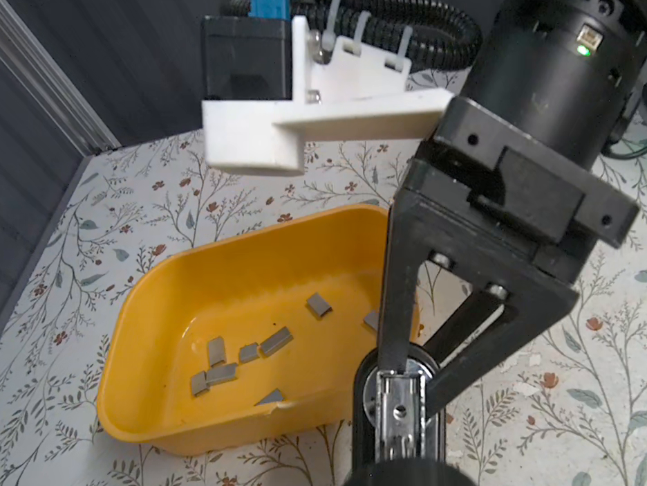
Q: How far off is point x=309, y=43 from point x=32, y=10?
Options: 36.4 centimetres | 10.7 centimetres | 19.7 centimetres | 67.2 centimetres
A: 67.2 centimetres
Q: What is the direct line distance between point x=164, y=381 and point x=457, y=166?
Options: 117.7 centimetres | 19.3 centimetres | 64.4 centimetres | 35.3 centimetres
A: 35.3 centimetres
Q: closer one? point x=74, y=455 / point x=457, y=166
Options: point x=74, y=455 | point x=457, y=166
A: point x=457, y=166
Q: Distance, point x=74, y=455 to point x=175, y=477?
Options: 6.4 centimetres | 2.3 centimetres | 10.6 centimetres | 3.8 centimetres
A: 10.6 centimetres
